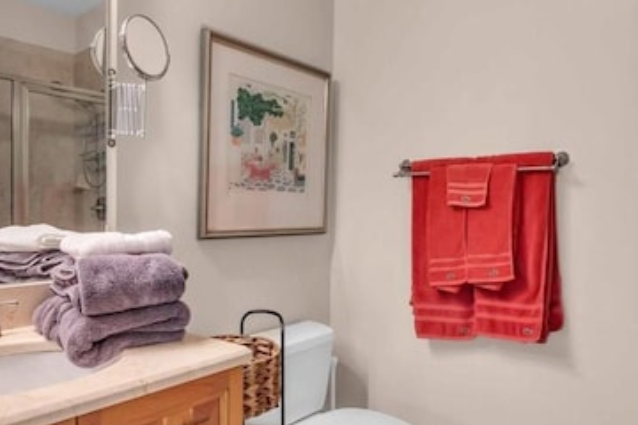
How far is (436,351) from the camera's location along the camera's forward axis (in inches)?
83.7

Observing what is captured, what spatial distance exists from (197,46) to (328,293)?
1.24 m

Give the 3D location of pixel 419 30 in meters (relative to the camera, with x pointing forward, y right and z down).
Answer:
(2.15, 0.41, -0.76)

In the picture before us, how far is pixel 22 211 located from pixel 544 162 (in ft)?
5.45

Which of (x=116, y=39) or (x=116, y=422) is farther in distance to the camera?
(x=116, y=39)

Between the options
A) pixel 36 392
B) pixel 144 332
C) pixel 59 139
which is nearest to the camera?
pixel 36 392

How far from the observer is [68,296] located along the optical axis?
45.5 inches

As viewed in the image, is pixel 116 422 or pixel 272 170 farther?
pixel 272 170

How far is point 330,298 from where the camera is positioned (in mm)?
2410

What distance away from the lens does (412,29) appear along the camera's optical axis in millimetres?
2171

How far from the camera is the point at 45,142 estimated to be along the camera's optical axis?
4.49ft

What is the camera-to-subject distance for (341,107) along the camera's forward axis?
93.5 inches

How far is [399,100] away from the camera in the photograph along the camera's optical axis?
221 cm

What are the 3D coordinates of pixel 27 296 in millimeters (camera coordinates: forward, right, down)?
(1274, -738, 212)

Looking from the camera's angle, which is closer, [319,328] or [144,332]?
[144,332]

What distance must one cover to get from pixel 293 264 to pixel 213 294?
45 cm

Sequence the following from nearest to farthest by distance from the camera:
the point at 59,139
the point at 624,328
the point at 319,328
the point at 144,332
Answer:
the point at 144,332, the point at 59,139, the point at 624,328, the point at 319,328

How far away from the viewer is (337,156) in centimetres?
239

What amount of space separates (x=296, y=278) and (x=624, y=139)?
1.31 metres

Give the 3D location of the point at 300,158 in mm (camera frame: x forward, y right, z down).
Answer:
(2179, -83, -230)

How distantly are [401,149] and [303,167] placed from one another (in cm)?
42

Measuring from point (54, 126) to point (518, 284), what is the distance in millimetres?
1605

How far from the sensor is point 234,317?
6.35 ft
